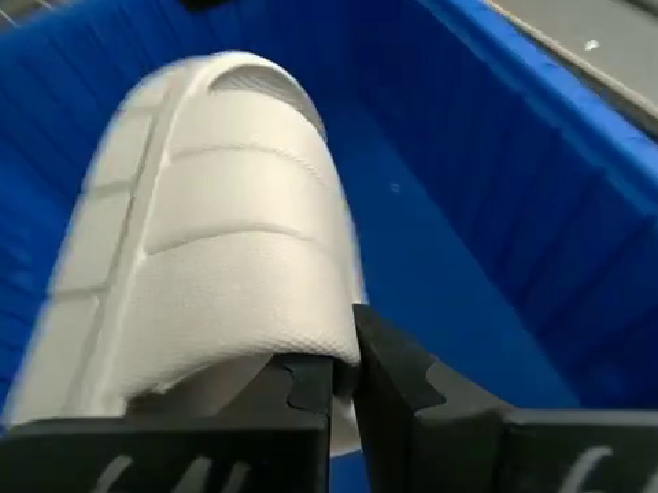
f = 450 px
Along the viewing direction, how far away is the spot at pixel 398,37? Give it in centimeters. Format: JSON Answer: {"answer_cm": 38.3}
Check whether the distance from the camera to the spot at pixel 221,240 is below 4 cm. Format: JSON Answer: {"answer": false}
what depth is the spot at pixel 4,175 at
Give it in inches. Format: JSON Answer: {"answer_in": 17.3}
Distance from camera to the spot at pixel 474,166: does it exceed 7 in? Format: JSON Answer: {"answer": true}
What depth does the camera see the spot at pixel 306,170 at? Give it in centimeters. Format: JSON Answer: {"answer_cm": 11.6}
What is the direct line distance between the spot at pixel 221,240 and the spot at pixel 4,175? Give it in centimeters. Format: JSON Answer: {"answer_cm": 47.1}
